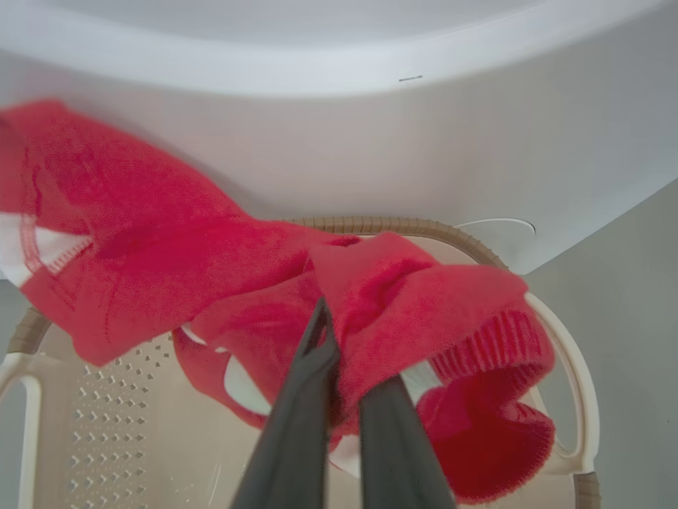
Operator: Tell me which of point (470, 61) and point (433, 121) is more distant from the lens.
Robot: Point (433, 121) is the more distant one.
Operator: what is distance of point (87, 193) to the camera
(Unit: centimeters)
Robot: 15.7 cm, roughly.
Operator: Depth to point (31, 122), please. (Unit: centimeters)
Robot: Close to 15.0 cm.
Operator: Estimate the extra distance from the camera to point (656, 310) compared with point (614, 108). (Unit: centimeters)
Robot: Estimated 25.6 cm.
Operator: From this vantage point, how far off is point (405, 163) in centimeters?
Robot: Close to 20.8 cm.
